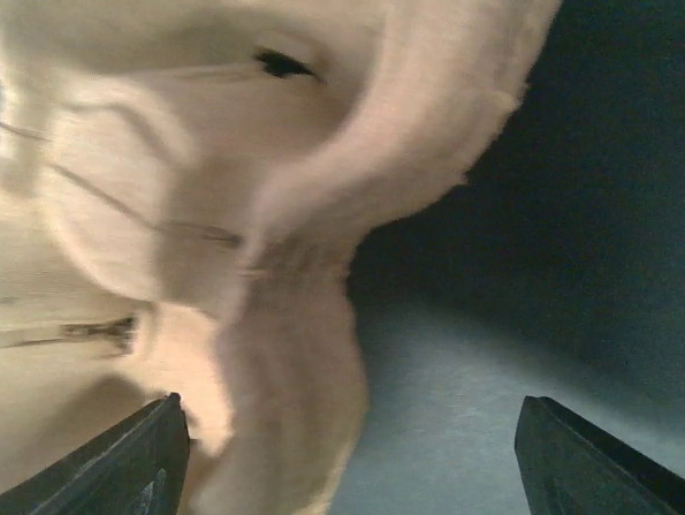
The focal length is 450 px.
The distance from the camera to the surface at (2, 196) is 9.6cm.
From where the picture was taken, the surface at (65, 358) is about 12.9cm away.
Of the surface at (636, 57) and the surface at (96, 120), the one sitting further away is the surface at (636, 57).
